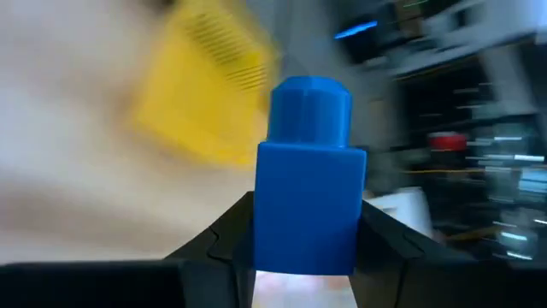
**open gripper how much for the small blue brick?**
3.1 centimetres

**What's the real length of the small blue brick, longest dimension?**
6.1 centimetres

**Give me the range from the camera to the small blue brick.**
8.0 centimetres

